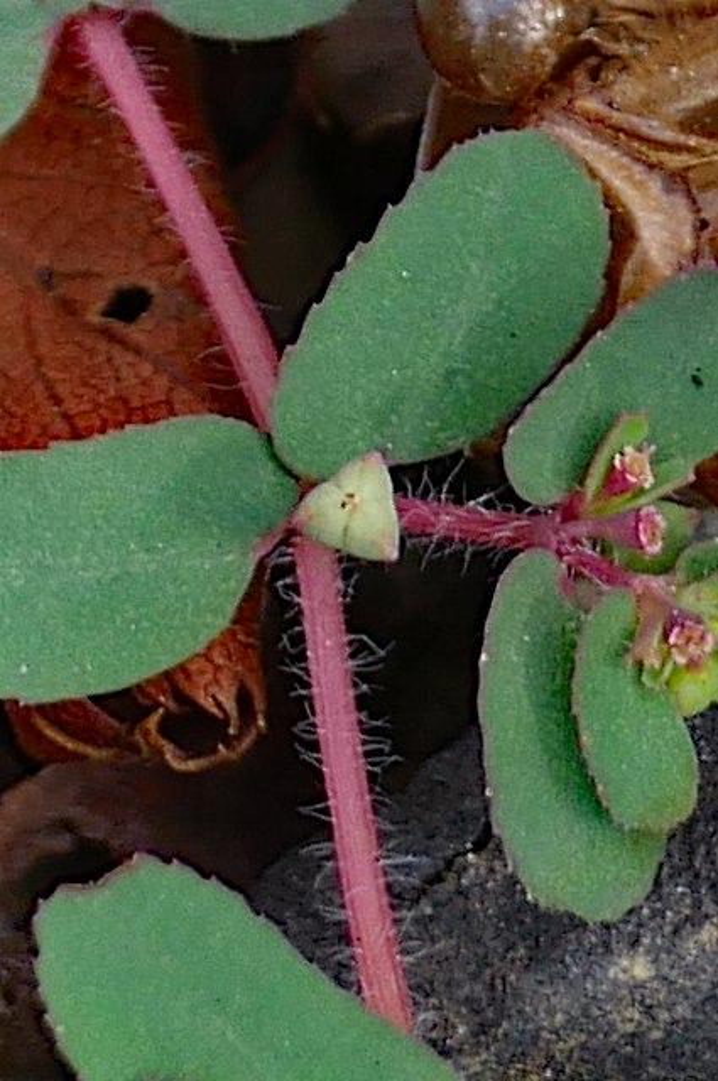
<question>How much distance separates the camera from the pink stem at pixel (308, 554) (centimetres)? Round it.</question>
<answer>6 cm</answer>
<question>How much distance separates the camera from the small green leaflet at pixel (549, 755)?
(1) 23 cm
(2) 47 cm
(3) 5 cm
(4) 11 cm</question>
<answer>(3) 5 cm</answer>
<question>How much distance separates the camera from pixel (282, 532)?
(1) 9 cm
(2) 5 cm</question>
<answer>(2) 5 cm</answer>
